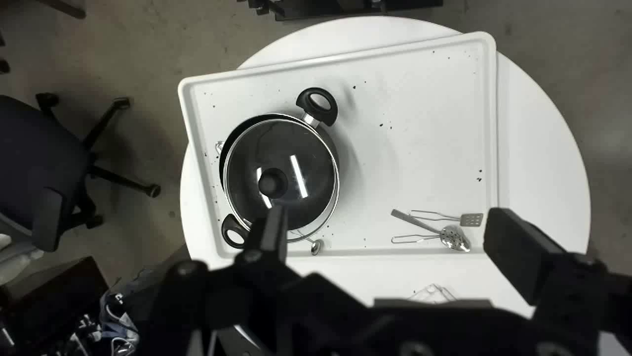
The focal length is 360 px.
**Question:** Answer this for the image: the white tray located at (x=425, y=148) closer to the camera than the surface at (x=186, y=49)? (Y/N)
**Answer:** Y

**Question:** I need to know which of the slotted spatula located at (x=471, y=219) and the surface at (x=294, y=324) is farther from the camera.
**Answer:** the slotted spatula located at (x=471, y=219)

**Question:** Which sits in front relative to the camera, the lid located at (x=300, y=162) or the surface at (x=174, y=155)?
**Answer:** the lid located at (x=300, y=162)

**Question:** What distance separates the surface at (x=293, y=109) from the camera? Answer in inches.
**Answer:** 31.2 in

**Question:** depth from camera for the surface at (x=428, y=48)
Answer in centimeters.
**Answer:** 68.7 cm

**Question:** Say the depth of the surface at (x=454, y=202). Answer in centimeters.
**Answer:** 76.4 cm

